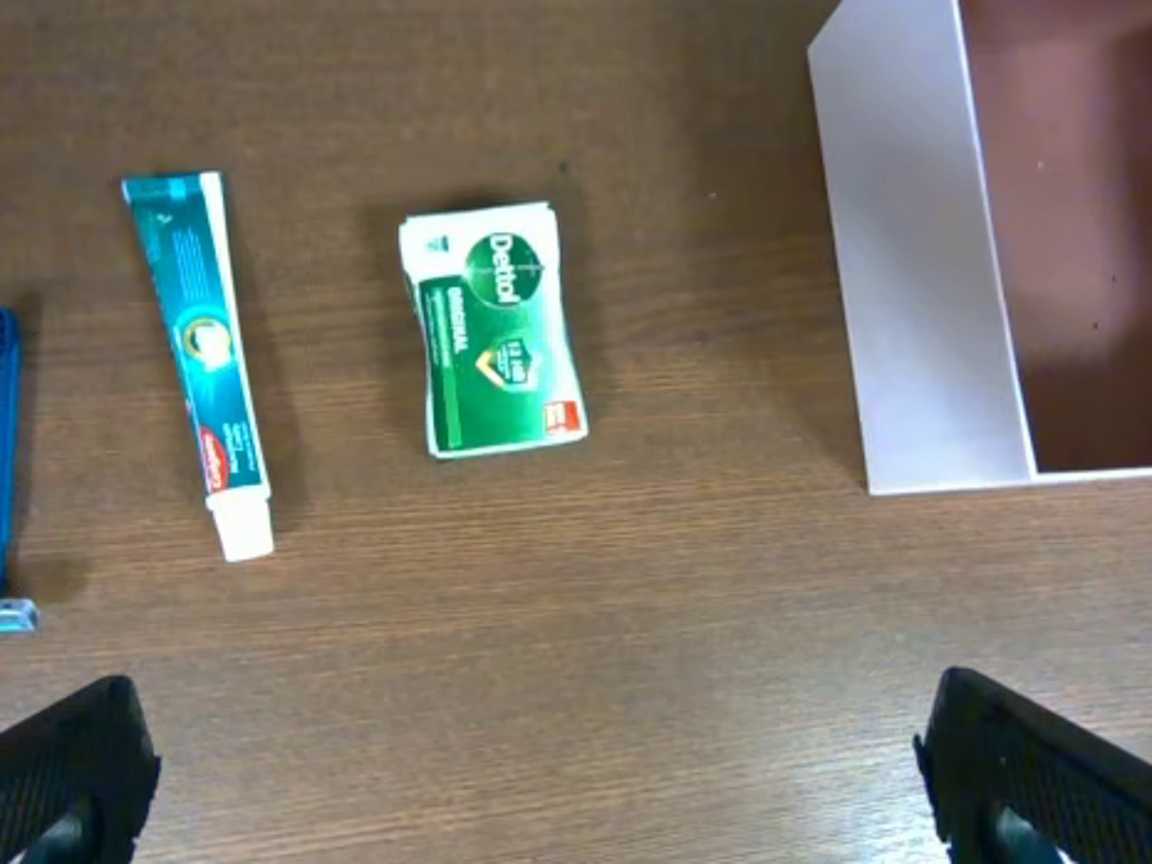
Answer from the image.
The overall length of the green-and-white Dettol pack works out to 8.5 cm.
The width of the green-and-white Dettol pack is 4.8 cm.
Seen from the camera, the green-and-white Dettol pack lies at a depth of 28.2 cm.
